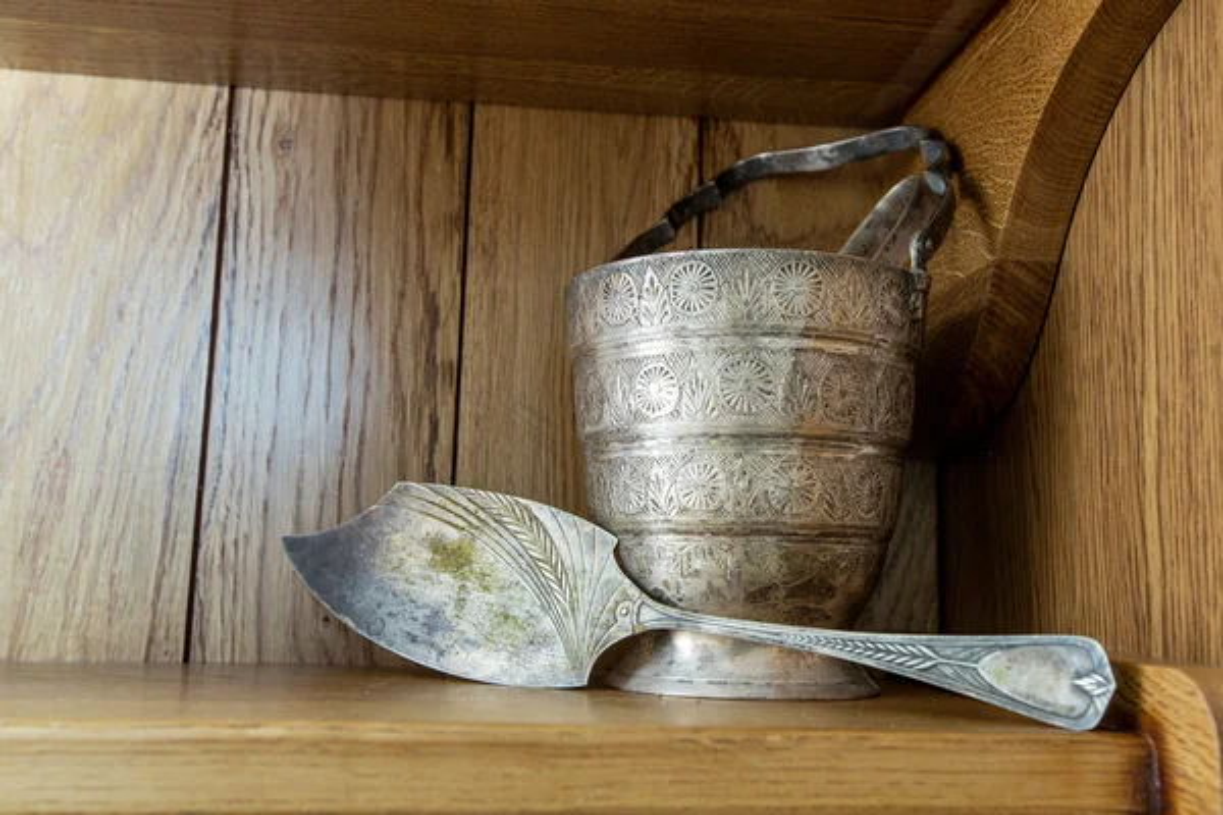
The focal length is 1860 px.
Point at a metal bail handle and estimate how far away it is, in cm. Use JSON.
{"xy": [820, 164], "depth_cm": 72.6}
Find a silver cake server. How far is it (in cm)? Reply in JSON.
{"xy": [586, 606], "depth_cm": 62.1}
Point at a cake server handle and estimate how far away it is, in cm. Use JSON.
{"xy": [942, 661], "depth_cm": 56.1}
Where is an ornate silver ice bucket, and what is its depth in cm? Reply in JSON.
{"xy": [755, 422], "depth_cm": 60.3}
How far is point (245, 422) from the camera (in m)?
0.725
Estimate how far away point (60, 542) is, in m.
0.707
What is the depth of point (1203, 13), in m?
0.570
